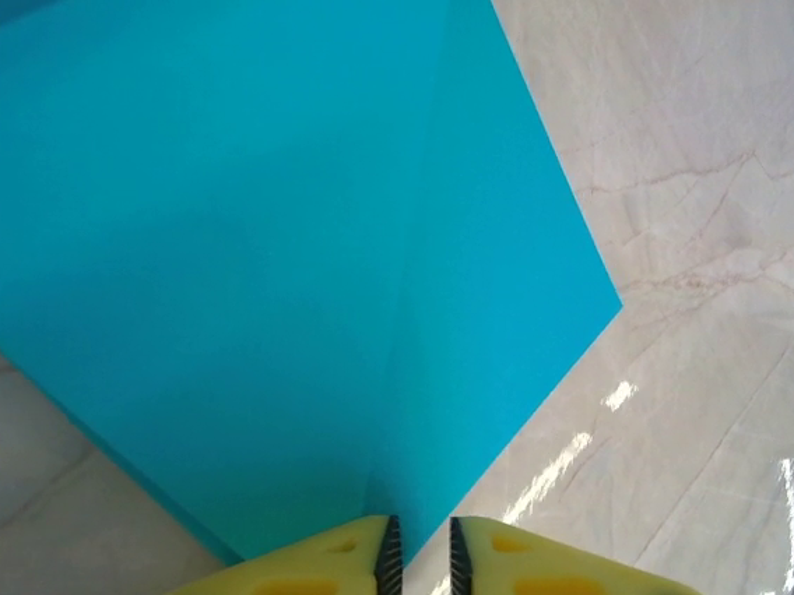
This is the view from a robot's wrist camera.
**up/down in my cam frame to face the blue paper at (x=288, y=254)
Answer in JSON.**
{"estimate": "up"}

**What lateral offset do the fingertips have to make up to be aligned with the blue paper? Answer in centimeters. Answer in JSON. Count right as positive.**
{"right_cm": -2.0}

